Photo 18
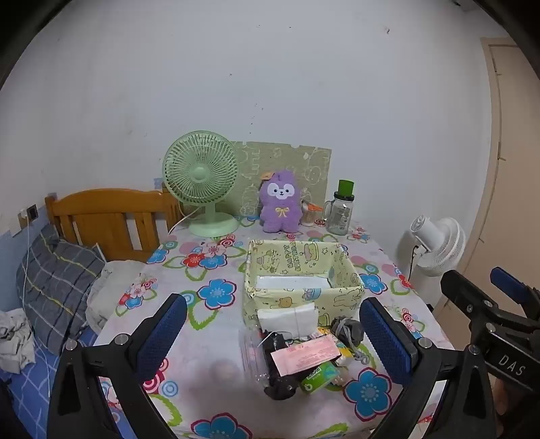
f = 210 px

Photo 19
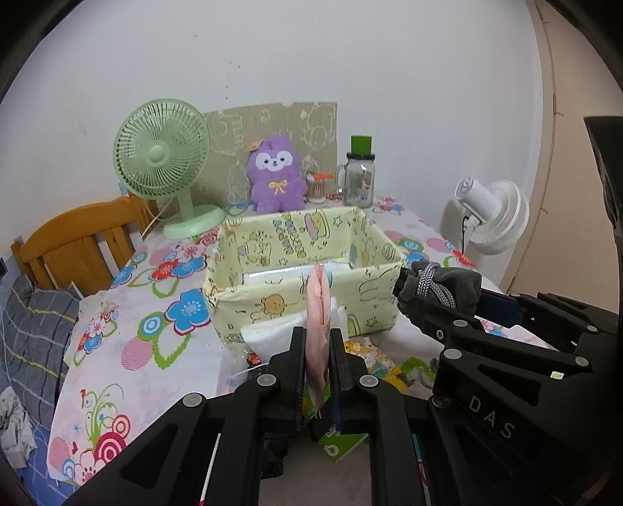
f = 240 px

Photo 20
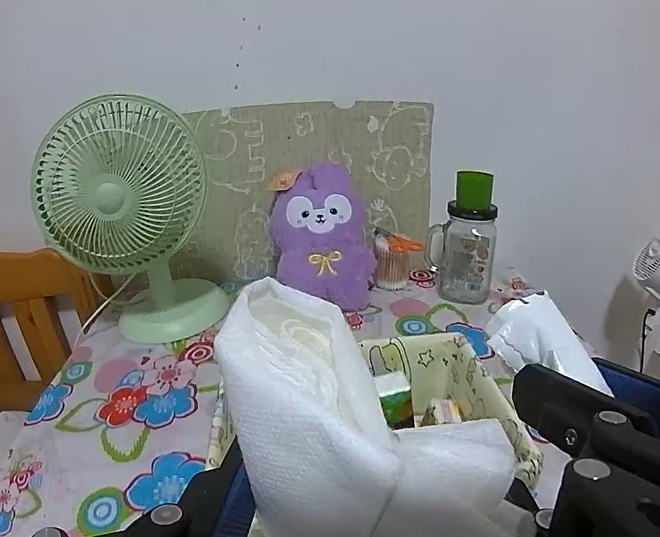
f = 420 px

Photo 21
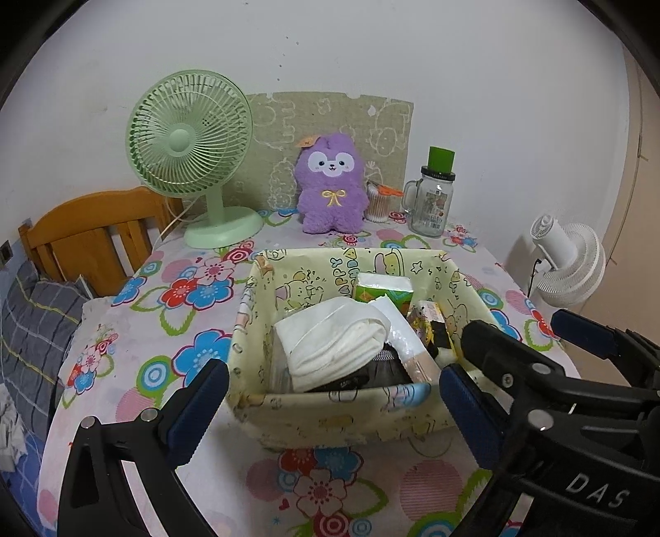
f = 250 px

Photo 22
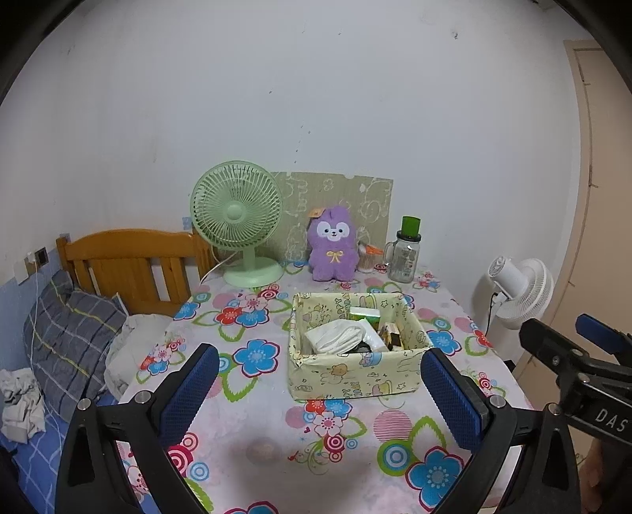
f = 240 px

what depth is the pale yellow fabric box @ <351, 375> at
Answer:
29.9 centimetres from the camera.
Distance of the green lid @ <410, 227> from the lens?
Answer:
It's about 62.8 centimetres away.
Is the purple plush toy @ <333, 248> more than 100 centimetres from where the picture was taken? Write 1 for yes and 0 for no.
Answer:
0
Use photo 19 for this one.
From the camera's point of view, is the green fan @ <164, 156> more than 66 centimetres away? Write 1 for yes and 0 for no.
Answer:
0
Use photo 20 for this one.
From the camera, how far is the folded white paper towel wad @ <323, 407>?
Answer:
That's 7.5 centimetres.
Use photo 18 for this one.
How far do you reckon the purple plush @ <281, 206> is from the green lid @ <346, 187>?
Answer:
Around 22.6 centimetres, point to point.
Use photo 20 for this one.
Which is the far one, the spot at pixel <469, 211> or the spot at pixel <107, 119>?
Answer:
The spot at pixel <469, 211> lies farther out.
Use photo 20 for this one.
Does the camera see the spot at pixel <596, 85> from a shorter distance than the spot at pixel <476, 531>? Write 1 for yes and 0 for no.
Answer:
0
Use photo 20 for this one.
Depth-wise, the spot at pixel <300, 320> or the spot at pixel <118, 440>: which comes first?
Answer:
The spot at pixel <300, 320>, it seems.
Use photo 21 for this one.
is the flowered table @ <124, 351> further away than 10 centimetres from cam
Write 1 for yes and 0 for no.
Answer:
1
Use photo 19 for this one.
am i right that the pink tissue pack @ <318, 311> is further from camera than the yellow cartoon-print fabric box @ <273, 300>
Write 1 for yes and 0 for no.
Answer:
0
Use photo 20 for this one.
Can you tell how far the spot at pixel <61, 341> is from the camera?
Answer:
The spot at pixel <61, 341> sits about 70.5 centimetres away.
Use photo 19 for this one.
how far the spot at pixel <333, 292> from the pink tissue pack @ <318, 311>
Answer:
About 10.6 centimetres apart.
